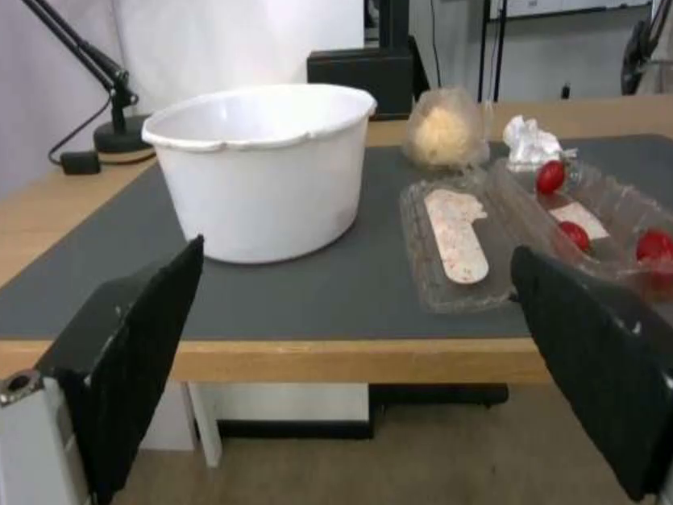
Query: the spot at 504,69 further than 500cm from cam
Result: no
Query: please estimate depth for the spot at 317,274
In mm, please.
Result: 341mm
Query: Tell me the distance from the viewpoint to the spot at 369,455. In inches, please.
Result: 48in
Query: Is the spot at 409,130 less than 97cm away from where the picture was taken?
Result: yes
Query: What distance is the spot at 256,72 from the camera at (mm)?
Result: 893mm
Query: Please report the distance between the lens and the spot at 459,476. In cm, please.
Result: 115cm
